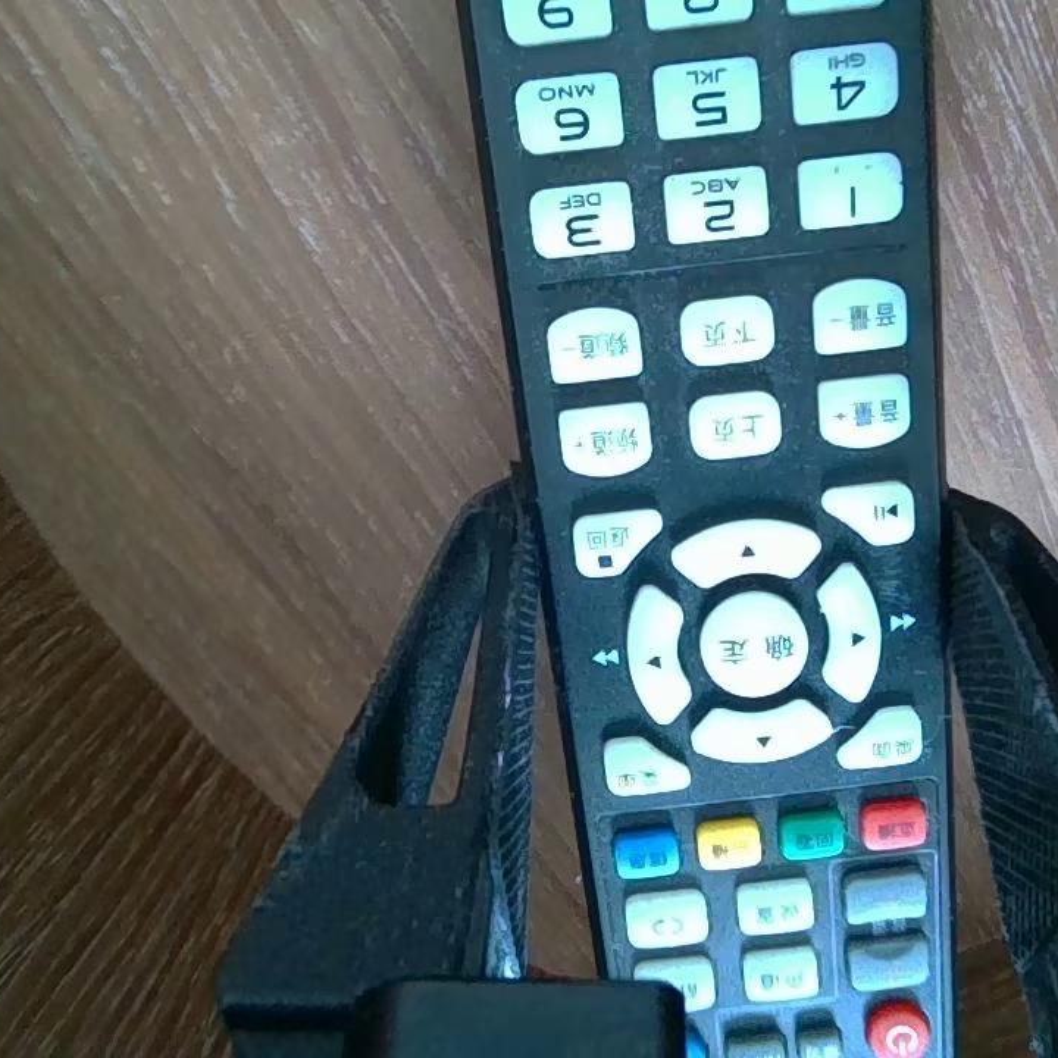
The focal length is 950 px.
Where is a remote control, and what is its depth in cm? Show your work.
Location: (700, 127)
Opposite edges: (540, 534), (938, 519)
Apparent size = √((938 - 540)² + (534 - 519)²) = 398 px
Real size ≈ 4.5 cm
Distance = focal length · real size / apparent size = 950 · 4.5 / 398 = 10.7 cm
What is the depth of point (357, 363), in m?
0.14
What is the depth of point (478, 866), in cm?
7.1
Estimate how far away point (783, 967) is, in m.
0.12
